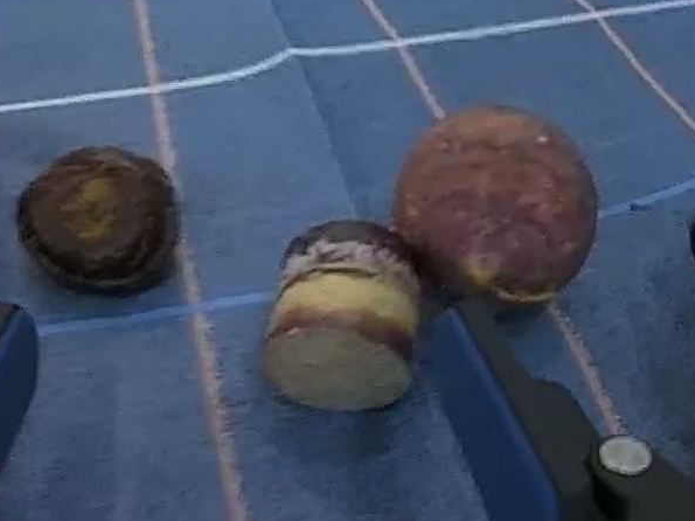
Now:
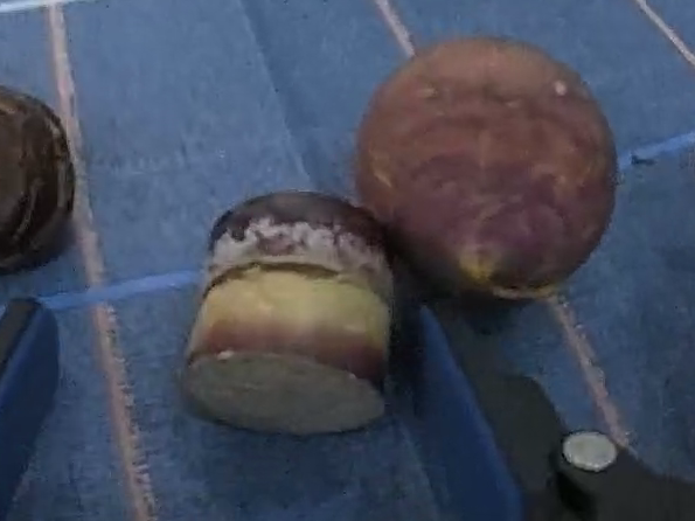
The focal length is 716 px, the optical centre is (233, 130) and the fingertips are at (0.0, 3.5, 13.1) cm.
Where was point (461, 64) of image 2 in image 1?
[470, 125]
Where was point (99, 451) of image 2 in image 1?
[193, 421]
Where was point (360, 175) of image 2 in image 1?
[397, 211]
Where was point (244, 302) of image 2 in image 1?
[307, 296]
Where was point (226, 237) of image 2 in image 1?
[294, 255]
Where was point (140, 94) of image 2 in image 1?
[229, 161]
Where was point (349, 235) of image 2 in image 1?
[385, 250]
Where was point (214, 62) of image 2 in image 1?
[288, 137]
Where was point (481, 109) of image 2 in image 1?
[481, 155]
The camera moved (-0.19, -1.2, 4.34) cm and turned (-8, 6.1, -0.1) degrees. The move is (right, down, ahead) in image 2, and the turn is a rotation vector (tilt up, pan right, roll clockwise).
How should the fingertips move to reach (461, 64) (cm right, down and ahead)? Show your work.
In image 1: (470, 125)
Lens distortion: small
Corrected for the turn = (470, 125) rotated by (8, -6.1, 0.1) degrees = (390, 26)
Disparity in x = 390 − 461 = -71 px
Pixels from centre = 390 − 233 = 157 px
Depth = (focal length × move right − pixels from centre × move ahead) / disparity = (716 × (-0.19) − 157 × 4.34) / (-71) = (-136.04 − 681.38) / (-71) = -817.42 / (-71) = 11.5 cm
Right of the camera = (x − centre x) × depth / focal length = (461 − 233) × 11.5 / 716 = 3.7 cm
Down from the camera = (y − centre y) × depth / focal length = (64 − 130) × 11.5 / 716 = -1.1 cm
Offset = (right, down, depth) − fingertips = (3.7, -1.1, 11.5) − (0.0, 3.5, 13.1) = (3.7, -4.6, -1.6) cm
Between the fingers? no
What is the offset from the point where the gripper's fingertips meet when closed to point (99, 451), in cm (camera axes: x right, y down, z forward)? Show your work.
In image 1: (193, 421)
Lens distortion: large, but it mostly cancels out here
Corrected for the turn = (193, 421) rotated by (8, -6.1, 0.1) degrees = (119, 312)
Disparity in y = 312 − 451 = -139 px
Pixels from centre = 312 − 130 = 182 px
Depth = (focal length × move down − pixels from centre × move ahead) / disparity = (716 × (-1.2) − 182 × 4.34) / (-139) = (-859.2 − 789.88) / (-139) = -1649.08 / (-139) = 11.9 cm
Right of the camera ≈ -2.4 cm
Down from the camera ≈ 5.8 cm
Offset = (right, down, depth) − fingertips = (-2.4, 5.8, 11.9) − (0.0, 3.5, 13.1) = (-2.4, 2.3, -1.2) cm
Between the fingers? no
